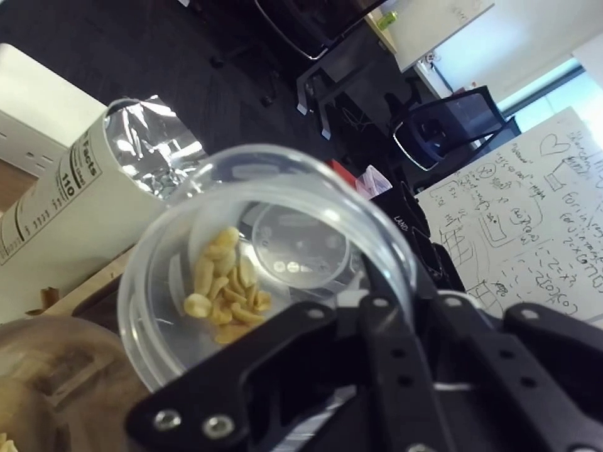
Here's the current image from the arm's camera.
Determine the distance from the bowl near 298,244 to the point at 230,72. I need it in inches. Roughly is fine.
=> 111 in.
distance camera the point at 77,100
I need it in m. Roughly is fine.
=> 0.42 m.
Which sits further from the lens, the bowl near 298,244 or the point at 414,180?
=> The point at 414,180.
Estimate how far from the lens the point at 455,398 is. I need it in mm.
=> 92 mm.
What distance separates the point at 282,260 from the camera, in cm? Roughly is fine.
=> 17 cm.
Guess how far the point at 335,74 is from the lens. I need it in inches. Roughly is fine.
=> 149 in.
